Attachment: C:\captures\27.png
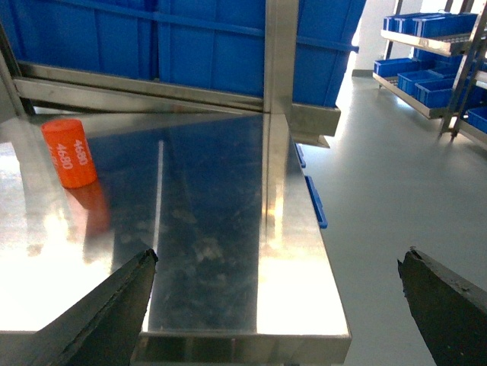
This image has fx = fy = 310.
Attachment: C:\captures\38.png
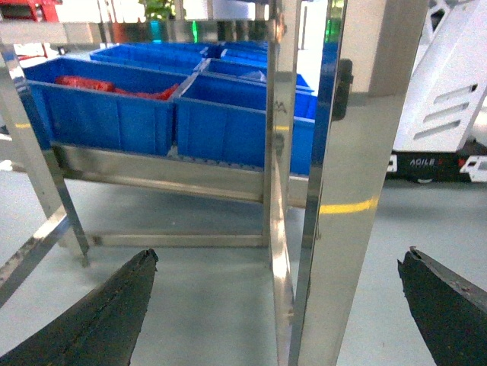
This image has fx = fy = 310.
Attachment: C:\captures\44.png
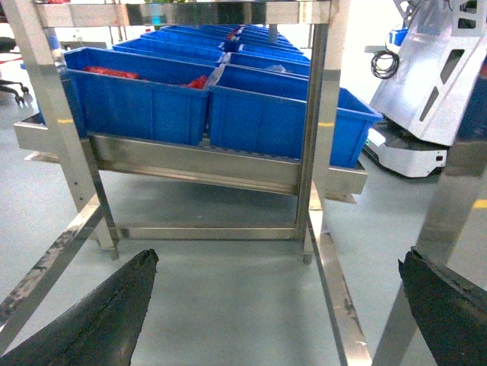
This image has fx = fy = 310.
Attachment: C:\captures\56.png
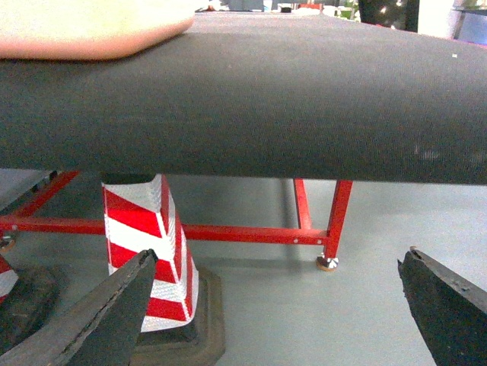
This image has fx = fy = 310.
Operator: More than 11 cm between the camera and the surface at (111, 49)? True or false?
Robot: True
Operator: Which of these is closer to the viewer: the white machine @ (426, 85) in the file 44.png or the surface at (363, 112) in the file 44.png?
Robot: Pretty sure it's the surface at (363, 112) in the file 44.png.
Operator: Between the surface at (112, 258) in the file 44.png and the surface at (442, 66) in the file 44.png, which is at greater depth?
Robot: The surface at (442, 66) in the file 44.png.
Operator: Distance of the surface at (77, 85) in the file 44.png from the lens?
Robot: That's 79.6 cm.
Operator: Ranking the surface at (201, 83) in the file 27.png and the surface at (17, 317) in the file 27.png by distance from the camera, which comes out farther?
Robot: The surface at (201, 83) in the file 27.png is further away.
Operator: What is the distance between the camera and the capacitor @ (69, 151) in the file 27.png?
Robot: Around 39.4 cm.
